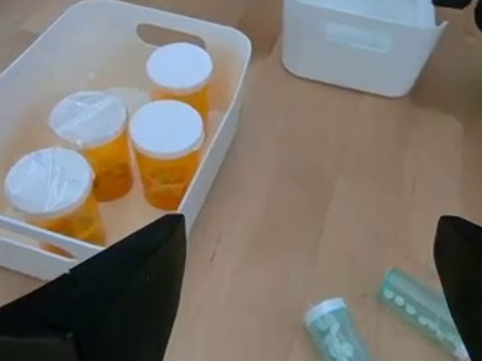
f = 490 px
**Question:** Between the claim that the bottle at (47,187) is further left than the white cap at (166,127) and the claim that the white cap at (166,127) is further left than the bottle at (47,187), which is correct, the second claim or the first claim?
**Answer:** the first claim

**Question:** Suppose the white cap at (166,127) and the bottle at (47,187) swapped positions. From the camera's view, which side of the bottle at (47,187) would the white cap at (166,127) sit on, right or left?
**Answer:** left

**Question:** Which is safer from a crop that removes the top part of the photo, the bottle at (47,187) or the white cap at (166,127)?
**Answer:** the bottle

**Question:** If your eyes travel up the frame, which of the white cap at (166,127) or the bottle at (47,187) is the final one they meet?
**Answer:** the white cap

